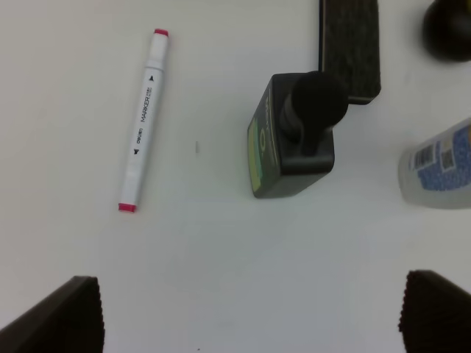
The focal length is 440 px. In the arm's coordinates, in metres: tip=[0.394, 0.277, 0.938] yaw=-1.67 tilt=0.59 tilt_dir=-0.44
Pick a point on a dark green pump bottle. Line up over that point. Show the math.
Dark green pump bottle: at (294, 136)
Where the gripper would land: (179, 262)
Error right in the image ≈ 0.054 m
Error up in the image ≈ 0.073 m
Image right, in the arm's axes = (cos(yaw), sin(yaw)) = (cos(-1.67), sin(-1.67)) = (-0.099, -0.995)
Image up, in the arm's axes = (-sin(yaw), cos(yaw)) = (0.995, -0.099)
Move = error right · image right + error up · image up = 0.054 · (-0.099, -0.995) + 0.073 · (0.995, -0.099) = (0.067, -0.061) m
Target = tip + move = (0.394, 0.277) + (0.067, -0.061) = (0.461, 0.216) m
Distance to move = √(0.067² + (-0.061)²) = 0.091 m
Lined up before the move (within 0.02 m)? 0.091 ≥ 0.02, so no
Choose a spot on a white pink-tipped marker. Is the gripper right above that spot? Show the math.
White pink-tipped marker: at (143, 120)
Where the gripper would land: (179, 262)
Error right in the image ≈ -0.030 m
Error up in the image ≈ 0.110 m
Image right, in the arm's axes = (cos(yaw), sin(yaw)) = (cos(-1.67), sin(-1.67)) = (-0.099, -0.995)
Image up, in the arm's axes = (-sin(yaw), cos(yaw)) = (0.995, -0.099)
Move = error right · image right + error up · image up = -0.030 · (-0.099, -0.995) + 0.110 · (0.995, -0.099) = (0.112, 0.019) m
Target = tip + move = (0.394, 0.277) + (0.112, 0.019) = (0.506, 0.296) m
Distance to move = √(0.112² + 0.019²) = 0.114 m
Lined up (within 0.02 m)? 0.114 ≥ 0.02, so no
